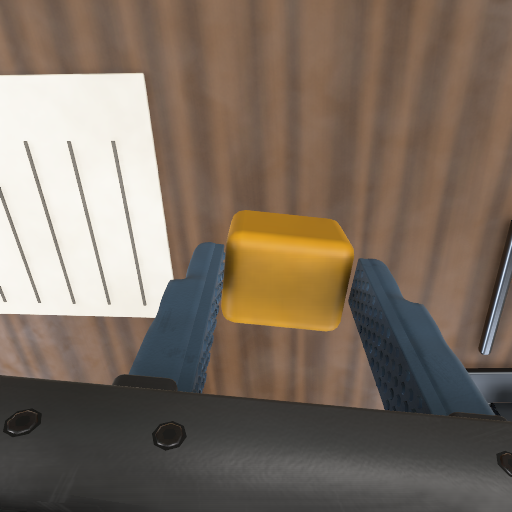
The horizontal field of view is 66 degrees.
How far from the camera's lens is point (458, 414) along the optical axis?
0.081 meters

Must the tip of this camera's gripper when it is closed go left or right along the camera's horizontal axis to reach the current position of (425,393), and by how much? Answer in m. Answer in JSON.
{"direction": "right", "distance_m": 0.025}

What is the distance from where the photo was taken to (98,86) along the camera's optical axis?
0.365 meters

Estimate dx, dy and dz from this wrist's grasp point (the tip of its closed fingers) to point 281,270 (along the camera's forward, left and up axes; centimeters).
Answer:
(-0.2, 0.3, 0.1)

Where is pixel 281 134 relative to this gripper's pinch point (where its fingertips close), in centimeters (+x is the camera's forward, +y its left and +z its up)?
(22.6, -1.2, 12.3)

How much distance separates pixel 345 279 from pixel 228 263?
0.149 ft

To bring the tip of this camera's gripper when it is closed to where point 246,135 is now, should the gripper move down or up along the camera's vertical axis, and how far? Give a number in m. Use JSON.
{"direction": "up", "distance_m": 0.123}

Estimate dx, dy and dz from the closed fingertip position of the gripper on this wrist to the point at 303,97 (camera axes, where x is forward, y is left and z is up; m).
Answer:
(0.208, -0.031, 0.151)

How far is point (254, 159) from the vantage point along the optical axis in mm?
392

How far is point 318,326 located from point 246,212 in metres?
0.057

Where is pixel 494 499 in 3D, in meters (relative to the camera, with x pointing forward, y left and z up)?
(0.053, -0.032, -0.033)

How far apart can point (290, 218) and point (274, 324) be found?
0.046m

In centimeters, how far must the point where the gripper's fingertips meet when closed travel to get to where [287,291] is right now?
0.7

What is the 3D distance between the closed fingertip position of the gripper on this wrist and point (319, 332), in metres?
0.359

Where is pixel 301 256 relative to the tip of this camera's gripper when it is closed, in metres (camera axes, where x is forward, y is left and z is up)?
(-0.004, -0.005, 0.007)

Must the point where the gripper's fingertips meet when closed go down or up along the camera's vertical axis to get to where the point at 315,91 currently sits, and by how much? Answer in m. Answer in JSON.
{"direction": "up", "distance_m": 0.155}

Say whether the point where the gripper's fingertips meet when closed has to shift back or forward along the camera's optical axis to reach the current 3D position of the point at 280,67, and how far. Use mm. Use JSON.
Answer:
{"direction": "forward", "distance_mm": 197}

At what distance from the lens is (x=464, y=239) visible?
419mm

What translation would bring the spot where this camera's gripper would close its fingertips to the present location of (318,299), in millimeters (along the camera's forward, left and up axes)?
(2, -12, -10)

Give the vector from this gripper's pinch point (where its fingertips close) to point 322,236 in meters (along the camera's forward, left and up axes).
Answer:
(0.001, -0.013, 0.014)
